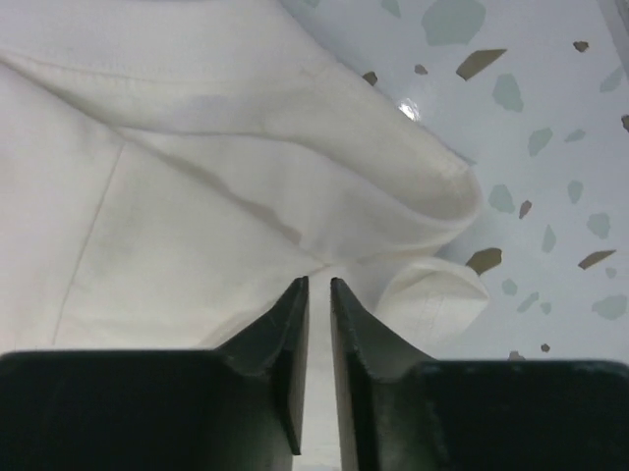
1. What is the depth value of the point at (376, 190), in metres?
The camera is 0.156 m from the point at (376, 190).
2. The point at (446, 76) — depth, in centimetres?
About 14.3 cm.
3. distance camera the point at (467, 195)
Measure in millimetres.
Roughly 163 mm from the viewpoint.
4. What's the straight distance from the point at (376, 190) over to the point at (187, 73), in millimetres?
Straight line: 82 mm.
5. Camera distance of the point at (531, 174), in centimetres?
Its depth is about 16.6 cm.
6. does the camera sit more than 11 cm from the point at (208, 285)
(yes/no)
Yes.
